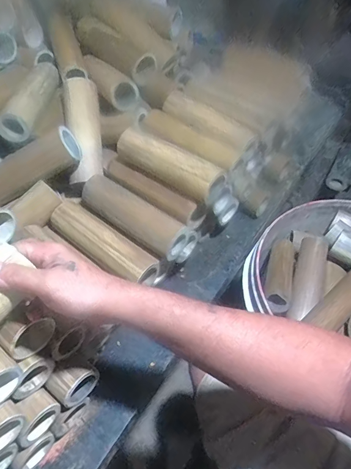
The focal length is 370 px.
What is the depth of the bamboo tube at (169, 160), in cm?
57.0
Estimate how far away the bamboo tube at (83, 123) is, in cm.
61.7
